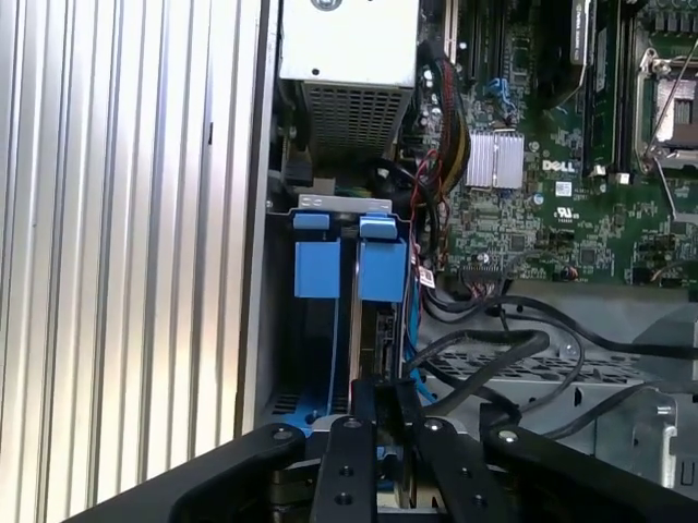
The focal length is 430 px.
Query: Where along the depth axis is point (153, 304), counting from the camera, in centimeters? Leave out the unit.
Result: 34.6
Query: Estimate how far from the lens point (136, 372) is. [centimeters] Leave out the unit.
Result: 34.4
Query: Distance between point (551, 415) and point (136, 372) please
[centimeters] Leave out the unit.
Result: 30.4
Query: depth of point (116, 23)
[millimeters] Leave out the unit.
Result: 351
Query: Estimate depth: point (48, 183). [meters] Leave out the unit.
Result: 0.344
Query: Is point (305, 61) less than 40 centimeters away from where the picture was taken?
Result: Yes.
